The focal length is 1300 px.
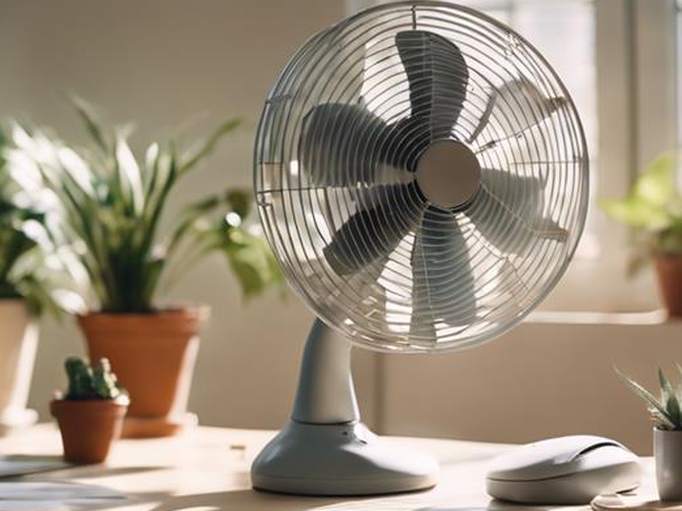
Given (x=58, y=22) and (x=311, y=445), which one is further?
(x=58, y=22)

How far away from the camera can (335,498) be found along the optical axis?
1432mm

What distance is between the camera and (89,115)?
225cm

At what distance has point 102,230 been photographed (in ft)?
7.18

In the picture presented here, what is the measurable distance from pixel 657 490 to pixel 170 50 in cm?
164

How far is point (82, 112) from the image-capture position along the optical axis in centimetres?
223

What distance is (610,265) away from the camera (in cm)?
263

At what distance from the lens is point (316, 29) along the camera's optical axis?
2596 mm

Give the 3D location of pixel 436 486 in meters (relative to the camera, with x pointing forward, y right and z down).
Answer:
(1.50, 0.11, 0.26)

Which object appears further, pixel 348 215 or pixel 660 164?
pixel 660 164

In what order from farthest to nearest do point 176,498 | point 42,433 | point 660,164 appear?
point 660,164
point 42,433
point 176,498

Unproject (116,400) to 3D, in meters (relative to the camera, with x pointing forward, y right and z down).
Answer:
(1.70, -0.30, 0.19)

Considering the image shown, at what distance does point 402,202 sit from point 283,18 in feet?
4.16

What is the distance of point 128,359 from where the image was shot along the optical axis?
2.05 m

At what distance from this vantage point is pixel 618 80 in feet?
8.56

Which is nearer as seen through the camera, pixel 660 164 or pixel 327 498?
pixel 327 498

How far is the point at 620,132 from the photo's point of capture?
2.61 metres

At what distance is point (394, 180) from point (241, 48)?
1286 millimetres

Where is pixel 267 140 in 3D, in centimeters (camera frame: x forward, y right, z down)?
(147, -8, -13)

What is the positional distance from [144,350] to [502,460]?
31.8 inches

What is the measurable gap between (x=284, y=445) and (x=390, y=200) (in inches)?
12.1

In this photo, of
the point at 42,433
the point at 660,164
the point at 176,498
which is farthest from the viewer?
the point at 660,164

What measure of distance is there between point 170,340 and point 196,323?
65 millimetres
